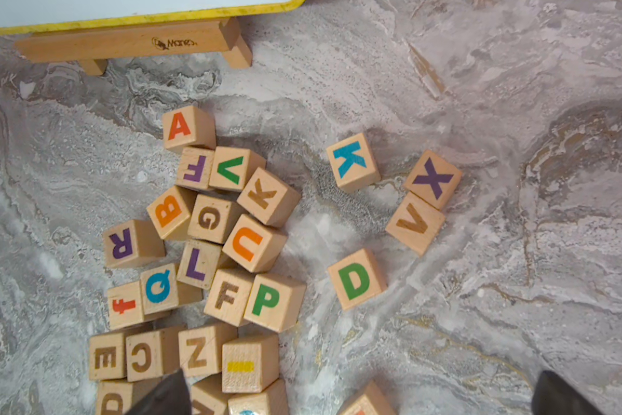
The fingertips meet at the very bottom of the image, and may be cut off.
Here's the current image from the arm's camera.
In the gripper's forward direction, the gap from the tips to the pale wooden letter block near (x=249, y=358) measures 10.3cm.
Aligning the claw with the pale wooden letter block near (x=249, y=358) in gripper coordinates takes 7.3cm to the left and 11.2cm down.
